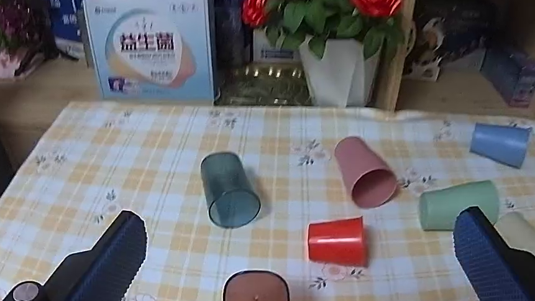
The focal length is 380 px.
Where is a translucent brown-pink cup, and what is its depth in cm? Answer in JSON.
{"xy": [374, 186], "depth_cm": 56.6}
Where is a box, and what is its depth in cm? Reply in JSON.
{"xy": [150, 37], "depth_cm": 74.0}
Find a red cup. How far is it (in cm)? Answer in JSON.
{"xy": [332, 242], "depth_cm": 43.0}
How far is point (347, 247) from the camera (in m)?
0.424
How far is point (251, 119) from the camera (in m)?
0.723
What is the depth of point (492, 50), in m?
0.942
